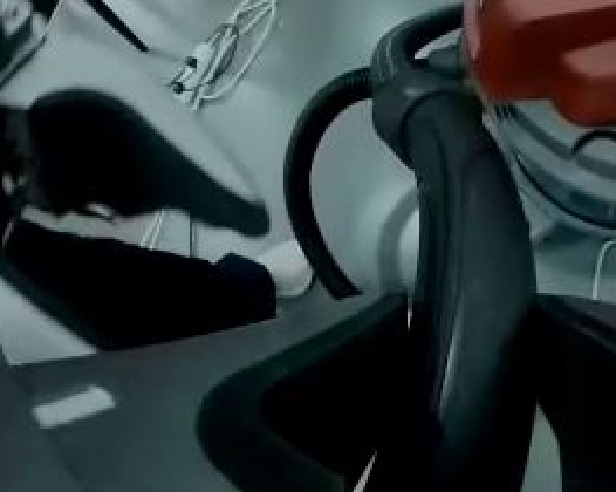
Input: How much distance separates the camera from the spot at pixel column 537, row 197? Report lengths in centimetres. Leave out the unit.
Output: 38.4
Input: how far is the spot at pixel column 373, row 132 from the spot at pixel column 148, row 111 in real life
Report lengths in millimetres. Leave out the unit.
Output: 599
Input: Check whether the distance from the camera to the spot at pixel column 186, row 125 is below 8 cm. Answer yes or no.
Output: no
